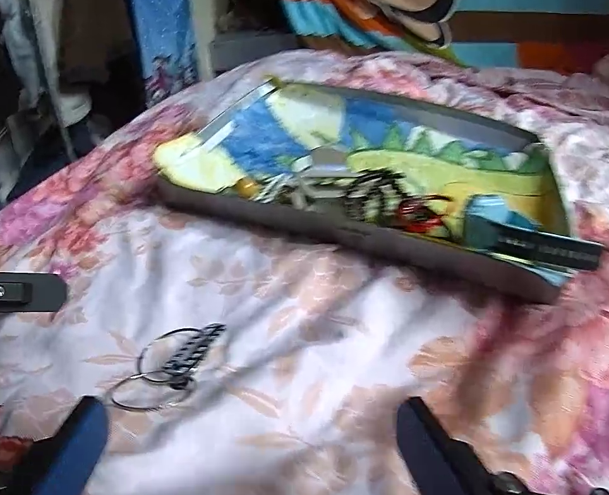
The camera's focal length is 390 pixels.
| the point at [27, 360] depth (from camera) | 192 mm |
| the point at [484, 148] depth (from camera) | 395 mm |
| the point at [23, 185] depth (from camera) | 1031 mm |
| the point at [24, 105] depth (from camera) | 891 mm |
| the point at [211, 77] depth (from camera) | 1439 mm |
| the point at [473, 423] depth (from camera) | 155 mm |
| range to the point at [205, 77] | 1418 mm |
